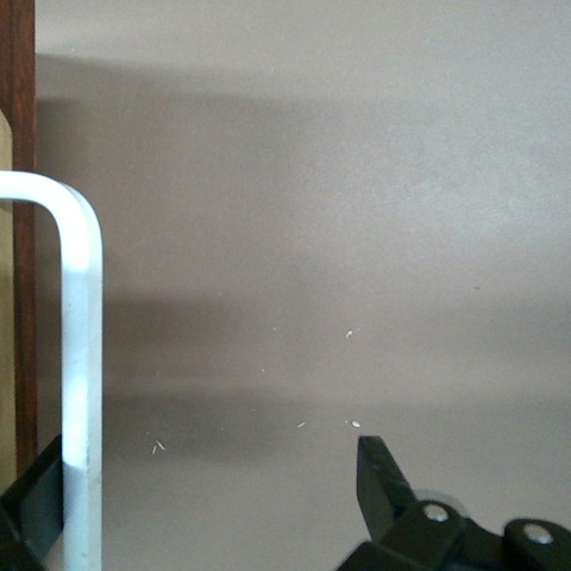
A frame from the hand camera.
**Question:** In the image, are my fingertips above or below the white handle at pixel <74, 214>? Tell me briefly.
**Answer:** In the image, the fingertips are below the white handle at pixel <74, 214>.

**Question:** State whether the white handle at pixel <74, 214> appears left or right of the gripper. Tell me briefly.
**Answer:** The lateral correction needed for the white handle at pixel <74, 214> is to the left.

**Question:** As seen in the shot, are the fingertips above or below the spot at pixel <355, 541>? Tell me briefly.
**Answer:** In the shot, the fingertips are above the spot at pixel <355, 541>.

